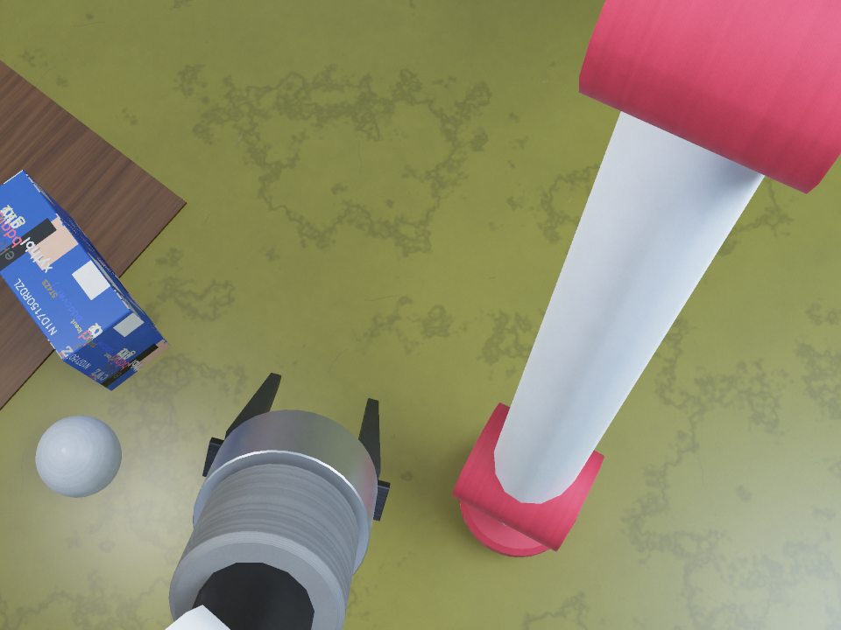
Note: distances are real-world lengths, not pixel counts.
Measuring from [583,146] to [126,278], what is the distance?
365 mm

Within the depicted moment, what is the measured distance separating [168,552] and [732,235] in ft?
1.549

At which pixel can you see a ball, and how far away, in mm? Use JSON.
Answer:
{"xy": [78, 456], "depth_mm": 672}

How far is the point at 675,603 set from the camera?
68.2 cm

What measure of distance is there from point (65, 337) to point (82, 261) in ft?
0.173

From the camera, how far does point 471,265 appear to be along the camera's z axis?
75.6cm

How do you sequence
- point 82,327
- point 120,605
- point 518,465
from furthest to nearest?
point 120,605 > point 82,327 > point 518,465

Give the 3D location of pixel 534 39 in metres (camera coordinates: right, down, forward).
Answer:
(0.092, -0.222, 0.808)

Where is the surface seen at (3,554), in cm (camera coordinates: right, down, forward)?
(-29.5, 17.0, 71.1)

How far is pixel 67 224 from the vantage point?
694mm

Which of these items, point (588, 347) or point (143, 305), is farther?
point (143, 305)

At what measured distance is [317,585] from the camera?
1.306ft

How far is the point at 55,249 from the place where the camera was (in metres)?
0.670

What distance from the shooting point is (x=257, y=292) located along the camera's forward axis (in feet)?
2.485

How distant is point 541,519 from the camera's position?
558 mm

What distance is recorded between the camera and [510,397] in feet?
2.383

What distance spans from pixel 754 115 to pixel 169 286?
1.911ft

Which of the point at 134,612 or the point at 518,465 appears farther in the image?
the point at 134,612
